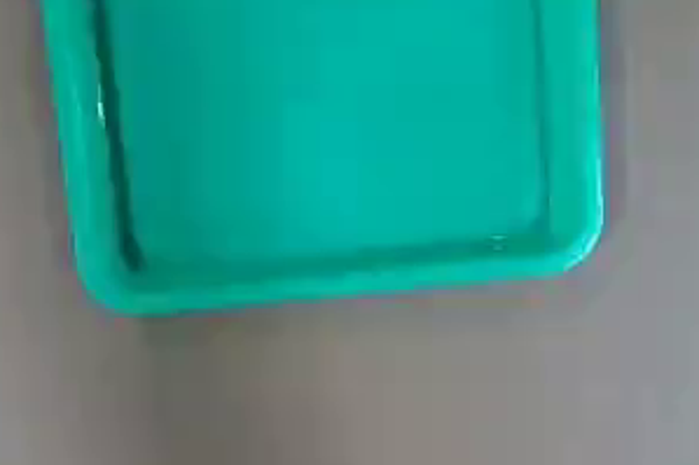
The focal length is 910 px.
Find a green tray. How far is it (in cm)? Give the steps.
Location: (326, 61)
Opposite edges: (58, 101), (597, 47)
Span in pixels = √((597 - 58)² + (101 - 47)²) = 542 px
True span ≈ 33.3 cm
Depth = focal length · true span / span in pixels = 910 · 33.3 / 542 = 55.9 cm
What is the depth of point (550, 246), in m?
0.577
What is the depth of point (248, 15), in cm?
57.0
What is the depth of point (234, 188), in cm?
58.9
